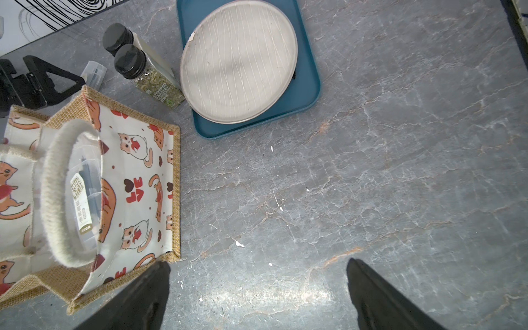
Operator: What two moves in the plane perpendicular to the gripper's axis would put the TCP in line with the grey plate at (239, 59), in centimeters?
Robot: left 3.5 cm, then up 9.6 cm
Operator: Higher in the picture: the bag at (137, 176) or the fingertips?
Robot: the bag at (137, 176)
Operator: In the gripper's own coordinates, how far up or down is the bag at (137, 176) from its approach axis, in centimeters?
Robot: down 3.1 cm
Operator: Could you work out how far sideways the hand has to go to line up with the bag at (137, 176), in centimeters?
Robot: left 15.6 cm
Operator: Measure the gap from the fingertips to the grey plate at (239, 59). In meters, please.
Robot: roughly 0.315 m
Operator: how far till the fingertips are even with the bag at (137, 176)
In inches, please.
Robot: roughly 5.5 in
